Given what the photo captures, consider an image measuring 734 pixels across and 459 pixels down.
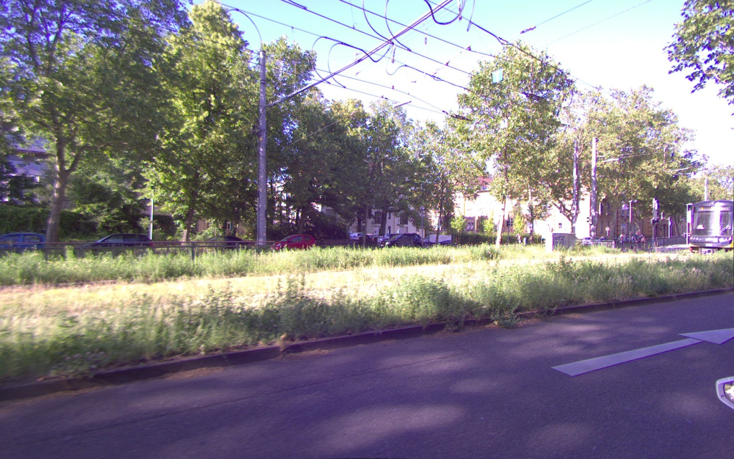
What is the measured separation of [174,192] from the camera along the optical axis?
94.7 ft

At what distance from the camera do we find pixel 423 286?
18.9 ft

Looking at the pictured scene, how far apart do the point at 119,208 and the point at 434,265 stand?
32748 millimetres

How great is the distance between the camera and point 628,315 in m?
6.68

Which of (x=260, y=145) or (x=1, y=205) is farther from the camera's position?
(x=1, y=205)

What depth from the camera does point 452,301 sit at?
6023mm

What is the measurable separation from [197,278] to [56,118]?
49.8 ft

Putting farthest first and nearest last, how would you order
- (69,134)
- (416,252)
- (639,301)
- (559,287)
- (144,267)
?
(69,134) → (416,252) → (144,267) → (639,301) → (559,287)

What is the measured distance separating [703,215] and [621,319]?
2730cm

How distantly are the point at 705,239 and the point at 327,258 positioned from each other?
23.6 m

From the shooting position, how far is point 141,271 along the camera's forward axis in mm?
9848

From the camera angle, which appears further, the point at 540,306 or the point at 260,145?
the point at 260,145

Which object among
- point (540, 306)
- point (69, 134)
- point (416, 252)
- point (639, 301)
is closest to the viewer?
point (540, 306)

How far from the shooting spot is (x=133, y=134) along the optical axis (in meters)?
17.4

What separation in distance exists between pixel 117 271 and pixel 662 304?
12439mm

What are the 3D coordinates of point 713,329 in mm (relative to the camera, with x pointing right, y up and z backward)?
(5331, -1447, -5847)

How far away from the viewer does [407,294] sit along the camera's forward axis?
224 inches

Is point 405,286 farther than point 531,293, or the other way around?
point 531,293

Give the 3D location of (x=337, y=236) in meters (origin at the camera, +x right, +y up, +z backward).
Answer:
(-3.83, -0.49, -44.35)

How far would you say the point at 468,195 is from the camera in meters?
30.8

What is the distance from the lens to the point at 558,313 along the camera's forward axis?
21.6ft

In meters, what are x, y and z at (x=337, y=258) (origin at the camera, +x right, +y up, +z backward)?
(-1.15, -0.91, -13.34)

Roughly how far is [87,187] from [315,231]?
21681mm
